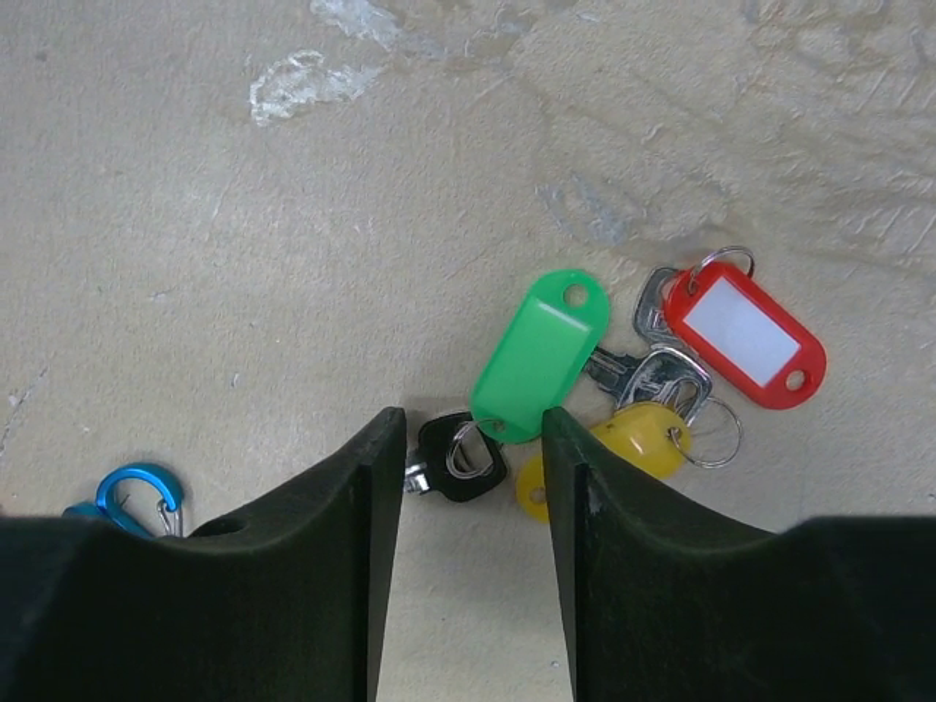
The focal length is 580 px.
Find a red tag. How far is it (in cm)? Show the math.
Position in the image: (720, 313)
Edges: (715, 368), (774, 302)
Apparent size = √((774 - 715)² + (368 - 302)²) = 89 px
True size ≈ 2.2 cm
Distance from the camera = focal length × true size / apparent size = 580 × 2.2 / 89 = 14.3 cm
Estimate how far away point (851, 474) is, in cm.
15.6
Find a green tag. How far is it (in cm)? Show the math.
Position in the image: (557, 328)
Edges: (491, 436), (589, 275)
Apparent size = √((589 - 491)² + (436 - 275)²) = 188 px
True size ≈ 4.9 cm
Distance from the camera = focal length × true size / apparent size = 580 × 4.9 / 188 = 15.1 cm
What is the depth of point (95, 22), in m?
0.137
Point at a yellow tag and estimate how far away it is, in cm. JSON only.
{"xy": [635, 432], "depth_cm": 14.9}
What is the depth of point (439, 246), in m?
0.146
